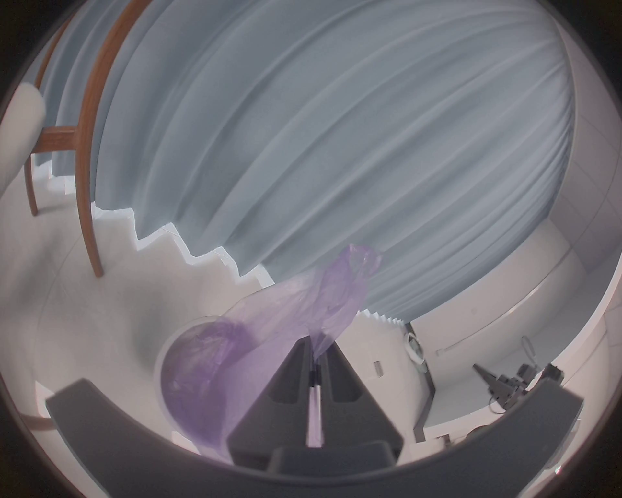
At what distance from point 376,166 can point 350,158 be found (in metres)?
0.142

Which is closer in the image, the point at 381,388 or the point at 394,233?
the point at 394,233

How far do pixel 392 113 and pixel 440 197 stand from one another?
402mm

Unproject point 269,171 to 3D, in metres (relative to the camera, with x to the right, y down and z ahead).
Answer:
(-0.106, -0.198, 0.392)

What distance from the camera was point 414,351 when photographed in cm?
147.1

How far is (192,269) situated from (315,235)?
1.458 ft

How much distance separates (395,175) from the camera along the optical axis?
0.457 meters

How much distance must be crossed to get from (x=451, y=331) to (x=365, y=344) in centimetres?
147.3

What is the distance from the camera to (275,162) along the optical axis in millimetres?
376

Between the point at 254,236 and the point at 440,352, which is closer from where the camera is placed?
the point at 254,236

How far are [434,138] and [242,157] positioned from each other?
560mm

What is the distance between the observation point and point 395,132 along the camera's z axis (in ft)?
1.068

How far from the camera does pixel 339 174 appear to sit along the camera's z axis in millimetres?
396

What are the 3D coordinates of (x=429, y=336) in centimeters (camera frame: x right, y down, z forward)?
(147.5, 107.5, 167.6)

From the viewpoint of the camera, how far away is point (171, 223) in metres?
0.496

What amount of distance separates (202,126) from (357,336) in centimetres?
123.7

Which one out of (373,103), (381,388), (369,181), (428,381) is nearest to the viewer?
(373,103)

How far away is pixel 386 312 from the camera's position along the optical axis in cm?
136.9

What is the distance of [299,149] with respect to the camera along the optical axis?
385 millimetres

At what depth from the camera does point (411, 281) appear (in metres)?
1.022

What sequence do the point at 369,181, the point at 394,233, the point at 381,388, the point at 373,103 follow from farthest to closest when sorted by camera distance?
the point at 381,388
the point at 394,233
the point at 369,181
the point at 373,103

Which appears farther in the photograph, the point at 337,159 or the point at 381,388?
the point at 381,388

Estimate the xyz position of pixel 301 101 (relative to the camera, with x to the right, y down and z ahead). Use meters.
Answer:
(-0.018, -0.287, 0.259)
